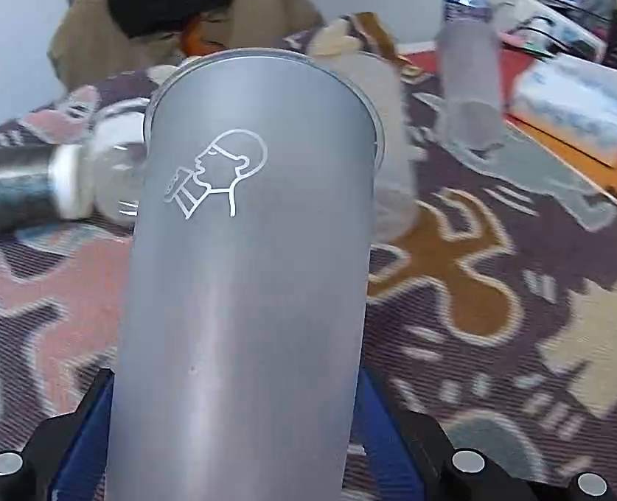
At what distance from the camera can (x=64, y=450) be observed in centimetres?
7.3

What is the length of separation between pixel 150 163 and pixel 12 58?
165.4 cm

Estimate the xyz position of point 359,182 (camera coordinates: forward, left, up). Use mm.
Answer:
(127, -15, 19)

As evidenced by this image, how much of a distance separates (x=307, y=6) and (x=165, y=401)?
904 mm

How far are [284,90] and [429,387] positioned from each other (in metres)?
0.183

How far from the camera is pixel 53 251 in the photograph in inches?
12.26

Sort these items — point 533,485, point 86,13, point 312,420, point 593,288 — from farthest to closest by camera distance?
point 86,13 → point 593,288 → point 312,420 → point 533,485

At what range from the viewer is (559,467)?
0.200 metres

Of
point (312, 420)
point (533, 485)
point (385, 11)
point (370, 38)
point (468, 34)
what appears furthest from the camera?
point (385, 11)

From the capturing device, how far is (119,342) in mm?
105

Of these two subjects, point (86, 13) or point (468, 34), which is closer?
point (468, 34)

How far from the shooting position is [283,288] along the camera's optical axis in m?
0.102

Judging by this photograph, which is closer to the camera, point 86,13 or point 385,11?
point 86,13

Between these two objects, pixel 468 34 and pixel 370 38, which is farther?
pixel 370 38

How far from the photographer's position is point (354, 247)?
11.8 cm

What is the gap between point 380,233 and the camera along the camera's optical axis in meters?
0.312

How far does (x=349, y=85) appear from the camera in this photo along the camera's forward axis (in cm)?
13.5

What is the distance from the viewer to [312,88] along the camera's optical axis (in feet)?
0.415

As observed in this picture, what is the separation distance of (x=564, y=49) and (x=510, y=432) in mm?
666

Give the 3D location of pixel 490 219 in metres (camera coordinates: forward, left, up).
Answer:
(0.338, -0.145, 0.025)

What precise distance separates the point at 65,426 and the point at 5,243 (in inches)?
12.41

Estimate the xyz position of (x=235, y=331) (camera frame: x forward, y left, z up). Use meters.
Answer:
(0.095, 0.015, -0.017)

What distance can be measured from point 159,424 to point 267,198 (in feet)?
0.190
